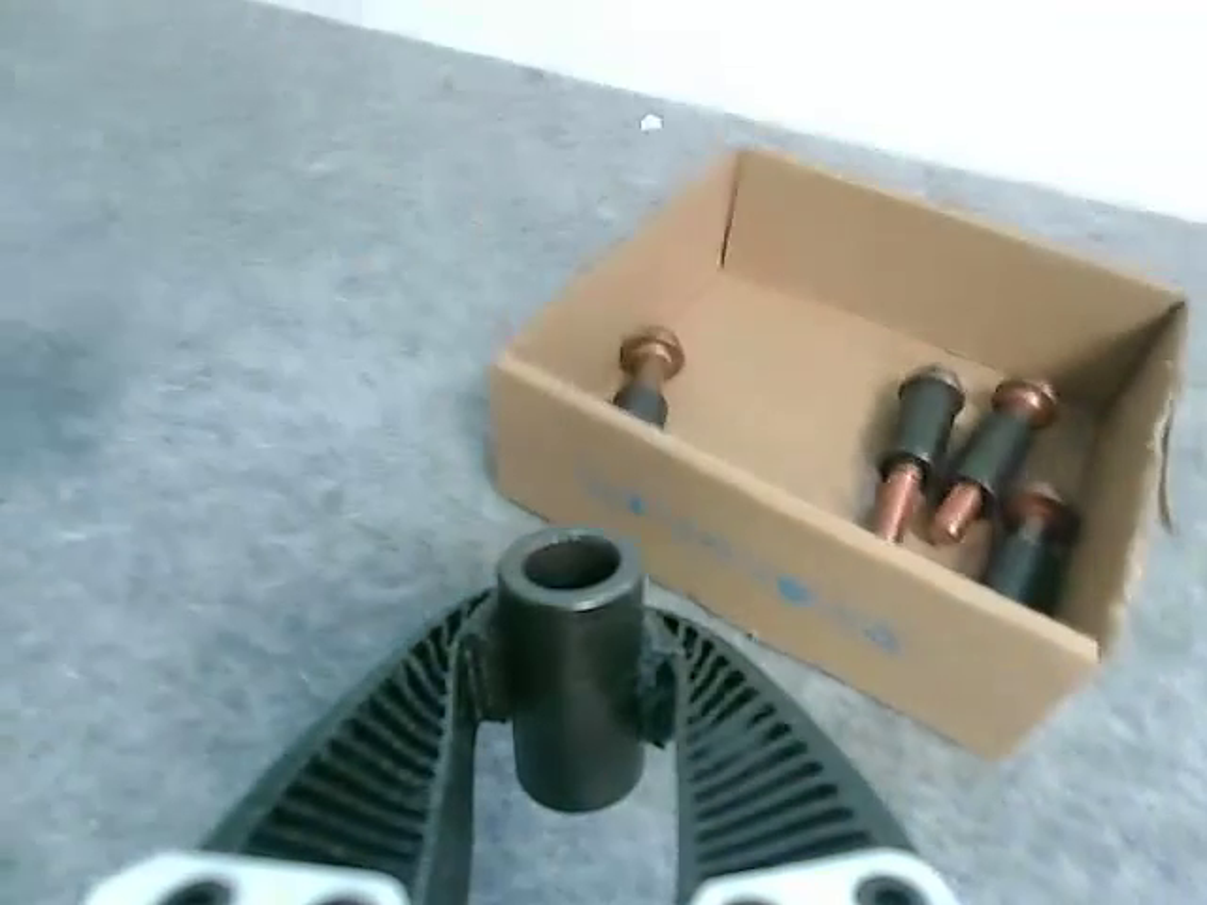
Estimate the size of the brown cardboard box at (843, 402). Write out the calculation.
Actual size ≈ 15.7 cm
Opposite edges: (588, 271), (1142, 555)
Size in the image = √((1142 − 588)² + (555 − 271)²) = 623 px
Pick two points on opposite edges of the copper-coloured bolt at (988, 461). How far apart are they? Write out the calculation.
Actual size ≈ 1.6 cm
Opposite edges: (967, 446), (1013, 478)
Size in the image = √((1013 − 967)² + (478 − 446)²) = 56 px
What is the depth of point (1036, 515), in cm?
24.2
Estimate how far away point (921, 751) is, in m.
0.208
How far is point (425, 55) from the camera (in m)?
0.462
